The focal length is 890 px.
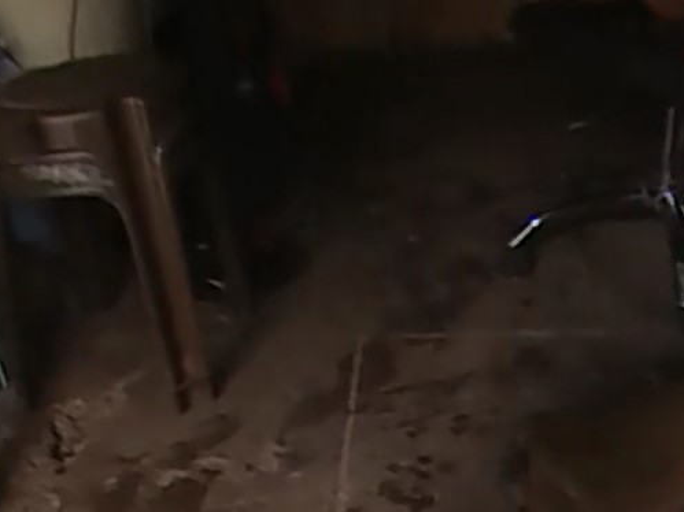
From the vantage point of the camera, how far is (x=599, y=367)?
1.385 meters

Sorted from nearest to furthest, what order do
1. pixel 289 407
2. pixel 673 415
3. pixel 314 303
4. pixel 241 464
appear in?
1. pixel 673 415
2. pixel 241 464
3. pixel 289 407
4. pixel 314 303

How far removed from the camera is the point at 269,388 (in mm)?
1429

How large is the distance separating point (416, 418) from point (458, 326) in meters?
0.216

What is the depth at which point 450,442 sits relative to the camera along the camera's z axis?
1247 millimetres

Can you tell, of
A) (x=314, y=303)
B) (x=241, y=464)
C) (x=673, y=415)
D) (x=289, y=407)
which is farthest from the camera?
(x=314, y=303)

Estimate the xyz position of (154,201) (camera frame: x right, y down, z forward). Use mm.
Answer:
(-243, -70, 1163)

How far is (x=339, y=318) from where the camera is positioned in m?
1.517

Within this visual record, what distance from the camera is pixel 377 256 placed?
1.612 meters

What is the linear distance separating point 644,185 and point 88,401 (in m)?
1.052

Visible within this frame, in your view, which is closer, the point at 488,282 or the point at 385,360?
the point at 385,360

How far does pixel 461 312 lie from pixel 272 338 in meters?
0.327

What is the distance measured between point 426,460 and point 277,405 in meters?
0.284

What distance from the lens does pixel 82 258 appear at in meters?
1.641

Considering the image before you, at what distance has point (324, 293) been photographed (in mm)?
1564

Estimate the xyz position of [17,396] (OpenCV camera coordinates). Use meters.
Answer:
(-0.495, 0.214, 1.370)

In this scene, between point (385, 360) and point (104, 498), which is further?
point (385, 360)

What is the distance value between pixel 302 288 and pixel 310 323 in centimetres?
8.7

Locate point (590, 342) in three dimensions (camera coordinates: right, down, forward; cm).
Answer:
(40.5, 14.2, 144.9)

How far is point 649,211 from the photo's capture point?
1.665 metres

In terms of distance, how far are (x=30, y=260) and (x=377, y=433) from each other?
789 millimetres

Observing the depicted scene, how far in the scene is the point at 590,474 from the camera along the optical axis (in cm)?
101.1

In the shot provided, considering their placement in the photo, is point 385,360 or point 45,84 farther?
point 385,360
